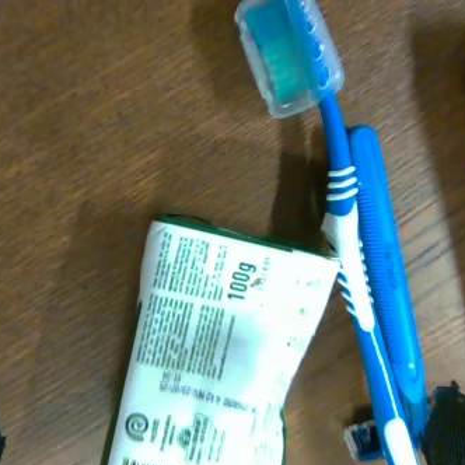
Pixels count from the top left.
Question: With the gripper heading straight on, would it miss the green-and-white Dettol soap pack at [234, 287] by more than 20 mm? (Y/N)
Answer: N

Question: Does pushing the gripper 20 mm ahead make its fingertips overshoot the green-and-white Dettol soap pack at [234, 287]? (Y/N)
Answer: N

